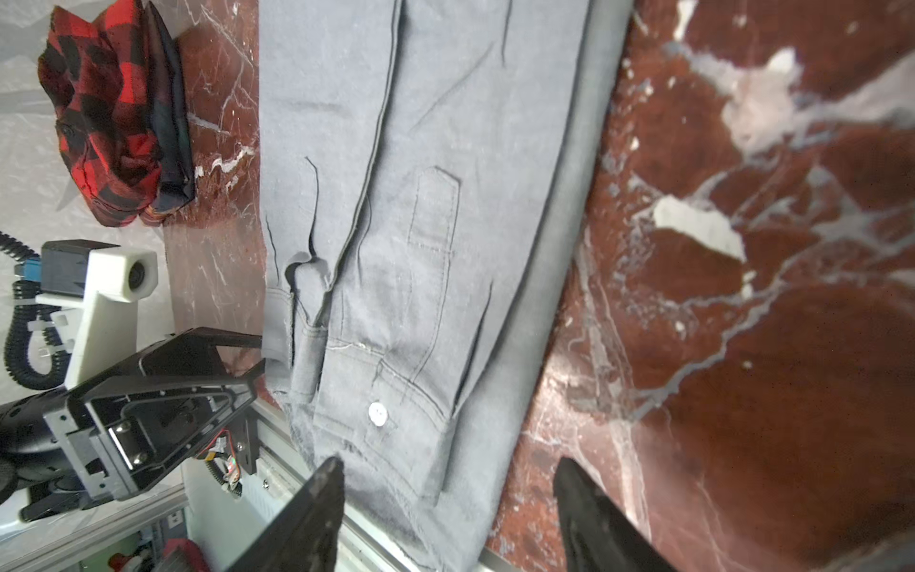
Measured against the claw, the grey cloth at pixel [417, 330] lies left.
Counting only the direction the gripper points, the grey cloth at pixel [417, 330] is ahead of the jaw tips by 8 cm.
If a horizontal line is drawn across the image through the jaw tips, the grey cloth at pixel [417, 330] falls above it.
